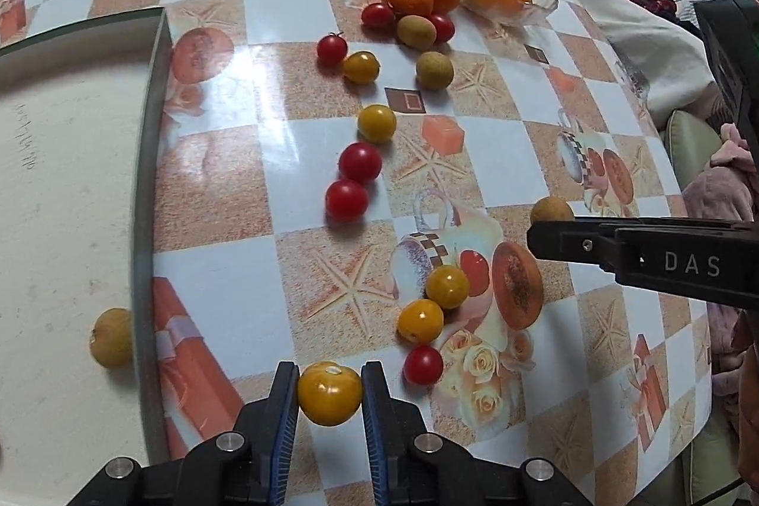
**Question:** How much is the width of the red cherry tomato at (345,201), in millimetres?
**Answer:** Approximately 21 mm.

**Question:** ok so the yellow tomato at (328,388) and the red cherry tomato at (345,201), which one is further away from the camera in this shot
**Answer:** My answer is the red cherry tomato.

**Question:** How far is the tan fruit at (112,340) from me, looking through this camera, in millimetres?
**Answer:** About 131 mm from the camera.

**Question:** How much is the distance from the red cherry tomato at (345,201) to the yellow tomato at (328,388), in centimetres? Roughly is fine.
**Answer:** ~9 cm

